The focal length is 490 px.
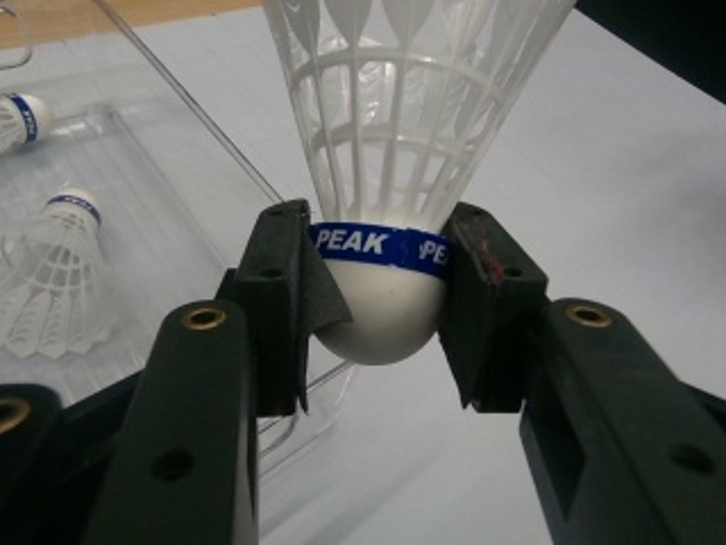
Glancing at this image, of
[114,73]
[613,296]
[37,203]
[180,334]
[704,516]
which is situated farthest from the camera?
[613,296]

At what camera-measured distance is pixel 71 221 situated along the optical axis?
8.58 inches

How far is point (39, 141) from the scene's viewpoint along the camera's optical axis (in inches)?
10.99

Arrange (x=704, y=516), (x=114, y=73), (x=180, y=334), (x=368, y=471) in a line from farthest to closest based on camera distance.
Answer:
(x=114, y=73) > (x=368, y=471) > (x=180, y=334) > (x=704, y=516)

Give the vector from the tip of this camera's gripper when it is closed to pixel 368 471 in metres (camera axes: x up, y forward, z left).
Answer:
(-0.091, 0.106, -0.001)

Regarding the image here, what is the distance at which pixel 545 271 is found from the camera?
315mm

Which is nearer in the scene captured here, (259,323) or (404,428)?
(259,323)

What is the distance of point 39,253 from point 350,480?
172mm

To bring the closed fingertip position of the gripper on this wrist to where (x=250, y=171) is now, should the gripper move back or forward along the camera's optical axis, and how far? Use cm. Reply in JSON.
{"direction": "forward", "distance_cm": 9.0}

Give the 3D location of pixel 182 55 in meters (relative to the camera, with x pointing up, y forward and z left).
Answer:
(0.161, 0.360, 0.134)

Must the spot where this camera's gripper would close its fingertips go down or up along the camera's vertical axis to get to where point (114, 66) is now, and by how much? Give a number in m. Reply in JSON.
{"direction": "up", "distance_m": 0.116}

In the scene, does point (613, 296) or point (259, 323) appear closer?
point (259, 323)

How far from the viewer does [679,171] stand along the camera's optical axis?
0.422 meters

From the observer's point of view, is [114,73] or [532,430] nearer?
[532,430]

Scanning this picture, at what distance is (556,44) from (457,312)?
0.518 m

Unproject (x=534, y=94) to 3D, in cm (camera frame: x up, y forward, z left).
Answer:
(15.9, 44.4, -15.3)

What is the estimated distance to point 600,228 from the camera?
354 millimetres

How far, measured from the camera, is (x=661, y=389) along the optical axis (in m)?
0.064

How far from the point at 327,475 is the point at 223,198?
6.52 inches

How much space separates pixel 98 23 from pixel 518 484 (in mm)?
316

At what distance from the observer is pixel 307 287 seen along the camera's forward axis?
94mm

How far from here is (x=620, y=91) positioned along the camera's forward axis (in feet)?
1.585

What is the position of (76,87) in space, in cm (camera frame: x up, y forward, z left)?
(12.1, 31.3, 18.7)

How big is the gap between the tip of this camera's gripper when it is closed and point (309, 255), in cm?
1.6

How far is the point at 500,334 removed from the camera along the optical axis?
83 mm

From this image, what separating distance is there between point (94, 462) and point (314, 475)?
15.8cm

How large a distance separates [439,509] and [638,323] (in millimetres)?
181
